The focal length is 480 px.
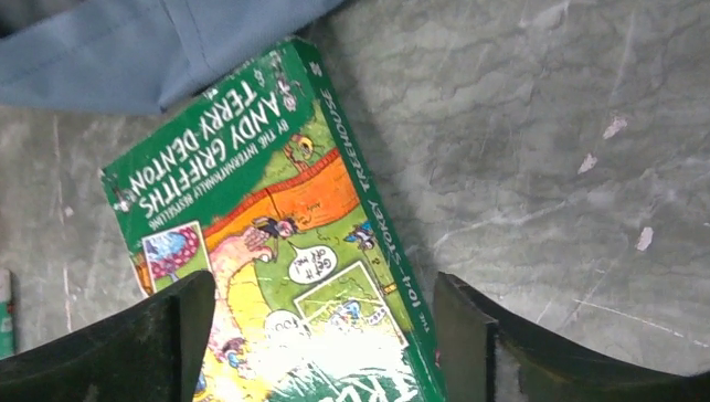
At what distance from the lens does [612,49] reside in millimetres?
165

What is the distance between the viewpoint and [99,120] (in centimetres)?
29.1

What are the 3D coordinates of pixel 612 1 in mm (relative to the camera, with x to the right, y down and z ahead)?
(85, -66, 163)

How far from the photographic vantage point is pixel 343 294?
0.639 feet

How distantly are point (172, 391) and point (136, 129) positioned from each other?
207 mm

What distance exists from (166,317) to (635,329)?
6.15 inches

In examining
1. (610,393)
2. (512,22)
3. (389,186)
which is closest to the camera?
(610,393)

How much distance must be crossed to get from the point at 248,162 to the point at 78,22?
0.091 m

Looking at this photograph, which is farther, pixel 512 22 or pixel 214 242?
pixel 214 242

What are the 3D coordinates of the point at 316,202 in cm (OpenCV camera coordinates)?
(-1.6, 0.1, 19.7)

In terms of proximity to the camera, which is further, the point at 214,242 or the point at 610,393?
the point at 214,242

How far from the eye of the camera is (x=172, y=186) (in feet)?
0.752

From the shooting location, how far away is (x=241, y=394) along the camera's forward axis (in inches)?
8.69

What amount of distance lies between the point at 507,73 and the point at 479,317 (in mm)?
111

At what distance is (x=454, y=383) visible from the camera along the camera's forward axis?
120 mm

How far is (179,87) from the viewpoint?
21.5cm

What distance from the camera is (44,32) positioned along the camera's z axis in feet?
0.648

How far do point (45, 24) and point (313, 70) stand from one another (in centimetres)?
11.2

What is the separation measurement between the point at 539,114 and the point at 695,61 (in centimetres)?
4.8

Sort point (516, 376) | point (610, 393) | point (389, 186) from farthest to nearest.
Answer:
point (389, 186) → point (516, 376) → point (610, 393)

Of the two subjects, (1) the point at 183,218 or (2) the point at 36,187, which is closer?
(1) the point at 183,218

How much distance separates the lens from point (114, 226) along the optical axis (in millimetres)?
296

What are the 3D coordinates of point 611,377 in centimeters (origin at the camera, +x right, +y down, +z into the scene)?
(3.5, 2.4, 6.4)
